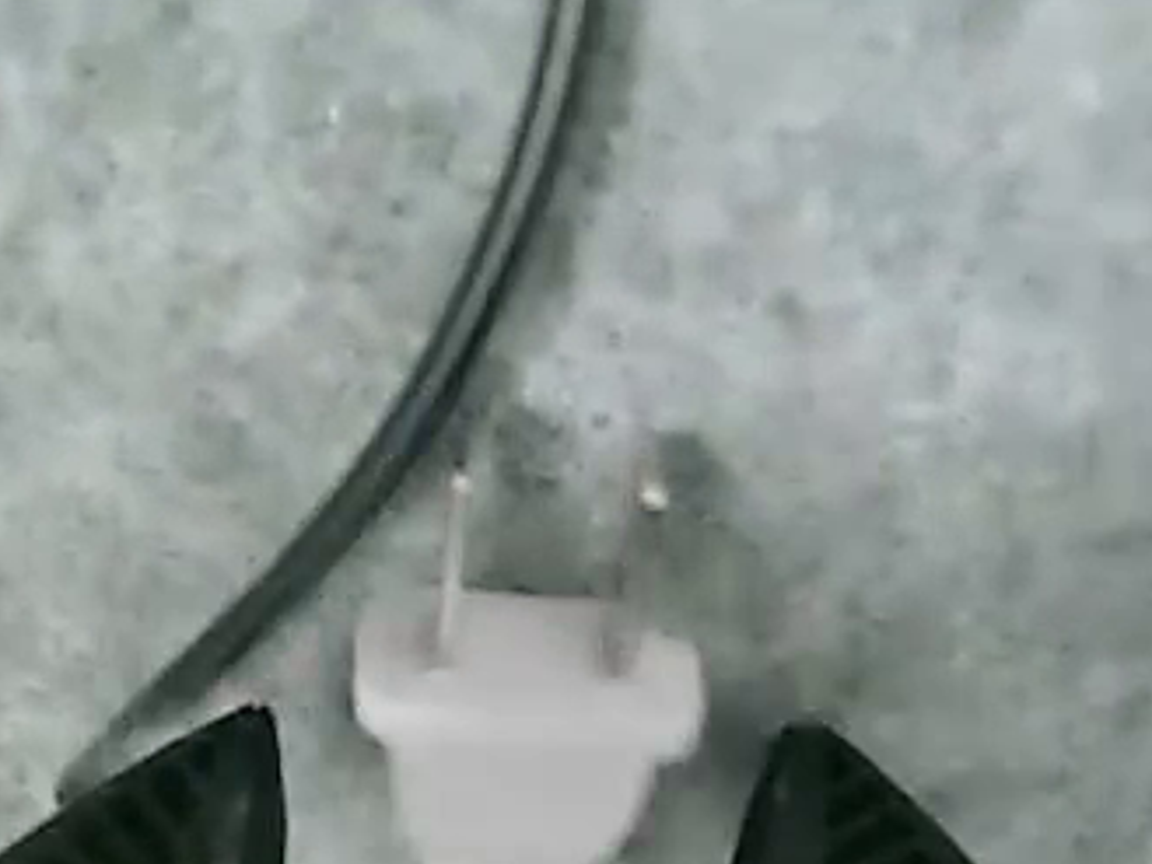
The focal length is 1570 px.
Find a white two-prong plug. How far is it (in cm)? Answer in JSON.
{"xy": [526, 718], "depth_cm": 11.0}
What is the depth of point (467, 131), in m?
0.101
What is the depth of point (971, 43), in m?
0.095
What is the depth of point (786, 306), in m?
0.104
